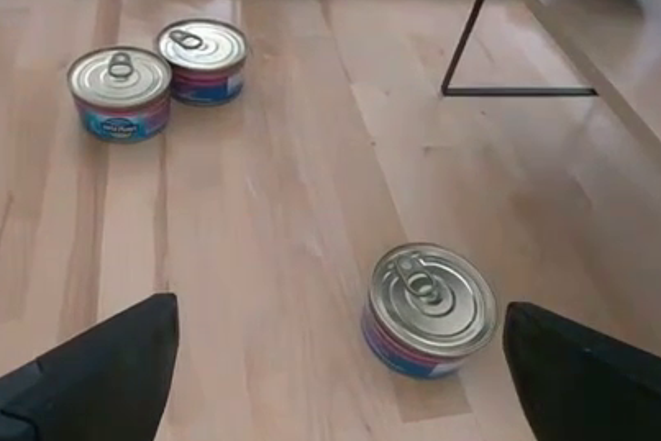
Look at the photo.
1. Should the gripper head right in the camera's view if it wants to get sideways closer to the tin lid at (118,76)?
no
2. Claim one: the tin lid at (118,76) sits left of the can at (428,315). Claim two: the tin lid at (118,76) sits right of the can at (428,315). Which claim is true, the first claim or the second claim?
the first claim
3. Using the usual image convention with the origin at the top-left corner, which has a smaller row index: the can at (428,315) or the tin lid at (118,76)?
the tin lid
